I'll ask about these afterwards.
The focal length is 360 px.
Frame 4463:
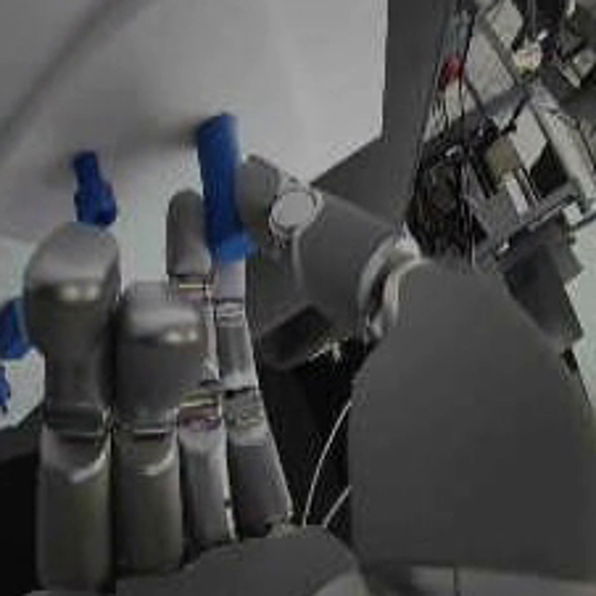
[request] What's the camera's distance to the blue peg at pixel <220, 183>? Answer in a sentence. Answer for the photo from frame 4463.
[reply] That's 0.125 m.
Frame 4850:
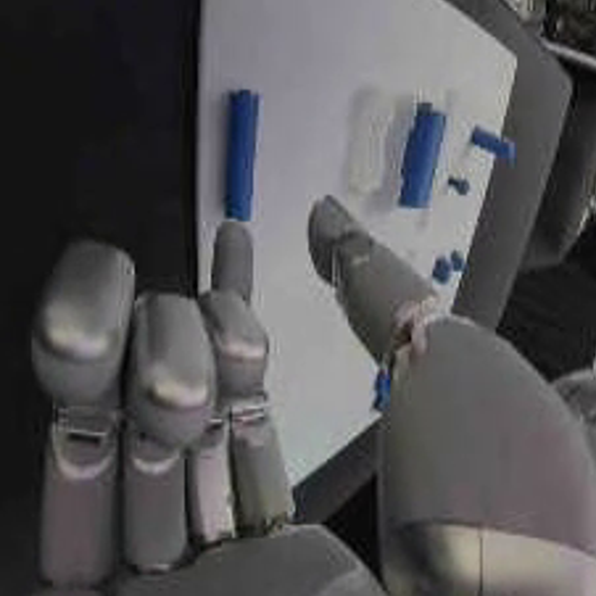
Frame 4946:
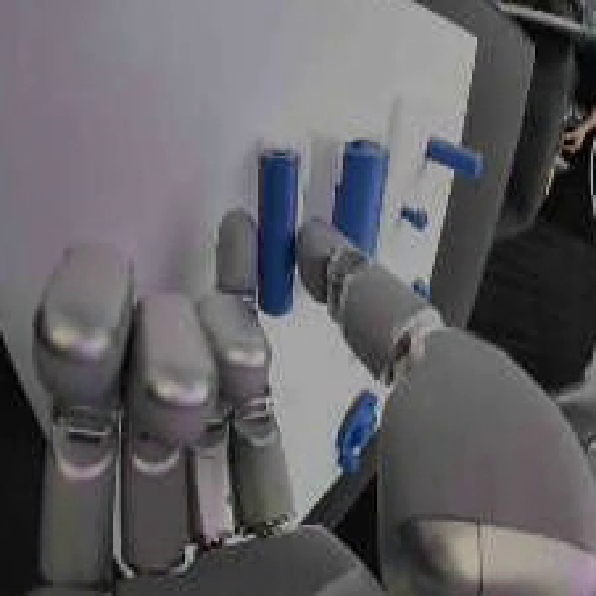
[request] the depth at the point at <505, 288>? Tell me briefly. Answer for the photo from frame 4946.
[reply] Roughly 1.961 m.
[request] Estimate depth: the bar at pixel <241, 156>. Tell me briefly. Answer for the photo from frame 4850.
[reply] Looks like 0.155 m.
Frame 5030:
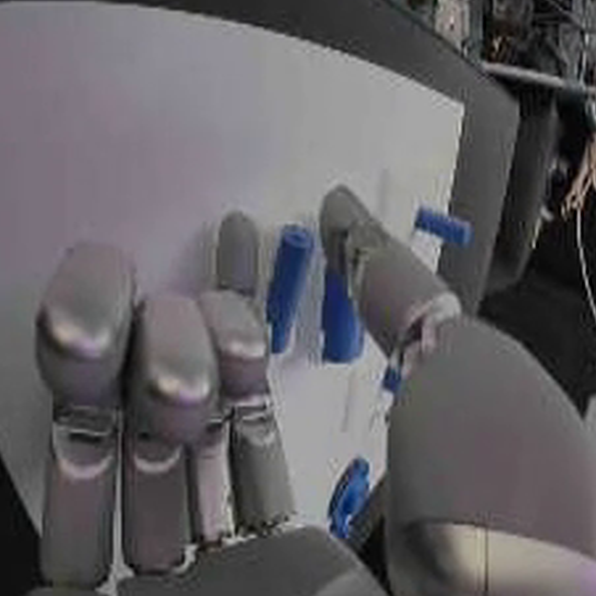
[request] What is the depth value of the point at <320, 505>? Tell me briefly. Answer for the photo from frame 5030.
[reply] Roughly 0.301 m from the viewpoint.
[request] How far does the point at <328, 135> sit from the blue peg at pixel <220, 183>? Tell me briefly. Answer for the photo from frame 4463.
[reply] Just about 0.095 m.
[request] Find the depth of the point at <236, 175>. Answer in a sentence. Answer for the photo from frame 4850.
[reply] Its depth is about 0.159 m.
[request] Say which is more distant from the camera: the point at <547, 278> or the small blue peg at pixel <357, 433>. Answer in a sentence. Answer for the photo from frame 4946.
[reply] It's the point at <547, 278>.
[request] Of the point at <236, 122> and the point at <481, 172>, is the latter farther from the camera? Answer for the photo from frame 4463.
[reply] Yes.
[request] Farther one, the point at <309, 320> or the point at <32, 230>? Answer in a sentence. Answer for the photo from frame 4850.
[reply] I think the point at <309, 320>.
